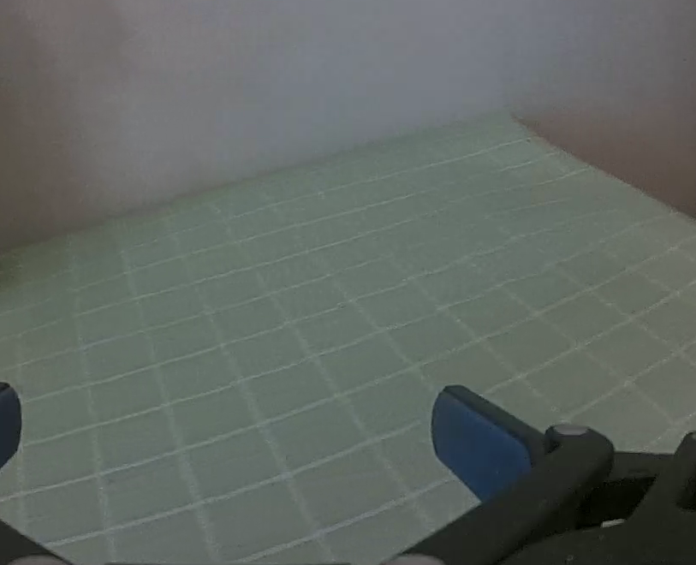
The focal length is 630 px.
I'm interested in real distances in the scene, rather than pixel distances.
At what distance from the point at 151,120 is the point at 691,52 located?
2.124 ft

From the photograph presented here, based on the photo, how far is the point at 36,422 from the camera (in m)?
0.278

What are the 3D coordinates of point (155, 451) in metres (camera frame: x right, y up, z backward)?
(-0.081, -0.074, -0.259)

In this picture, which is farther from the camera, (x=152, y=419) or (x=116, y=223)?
(x=116, y=223)

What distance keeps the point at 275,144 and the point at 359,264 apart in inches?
7.36

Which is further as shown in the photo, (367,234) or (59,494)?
(367,234)

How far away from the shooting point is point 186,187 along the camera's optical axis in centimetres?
50.4

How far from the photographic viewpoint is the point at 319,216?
1.442 ft

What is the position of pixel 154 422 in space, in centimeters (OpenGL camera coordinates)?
(-8.6, -6.5, -27.5)

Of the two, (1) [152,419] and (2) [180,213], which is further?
(2) [180,213]

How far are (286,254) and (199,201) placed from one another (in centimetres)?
11.8

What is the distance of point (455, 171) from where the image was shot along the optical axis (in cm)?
48.1

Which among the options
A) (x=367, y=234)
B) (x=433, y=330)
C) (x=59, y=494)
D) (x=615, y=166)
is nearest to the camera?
(x=59, y=494)

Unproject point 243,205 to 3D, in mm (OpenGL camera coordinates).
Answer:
(-77, 57, -467)

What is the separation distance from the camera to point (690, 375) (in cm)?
25.8

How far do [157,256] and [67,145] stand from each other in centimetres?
13.2

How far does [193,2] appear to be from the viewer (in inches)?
17.50

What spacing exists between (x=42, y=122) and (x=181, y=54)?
12.1cm

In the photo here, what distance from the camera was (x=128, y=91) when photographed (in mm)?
453

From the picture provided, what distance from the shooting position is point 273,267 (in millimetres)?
385

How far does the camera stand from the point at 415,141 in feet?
1.805

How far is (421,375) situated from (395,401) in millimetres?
20

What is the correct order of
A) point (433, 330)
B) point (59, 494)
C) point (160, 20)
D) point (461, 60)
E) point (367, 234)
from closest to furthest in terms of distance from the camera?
1. point (59, 494)
2. point (433, 330)
3. point (367, 234)
4. point (160, 20)
5. point (461, 60)
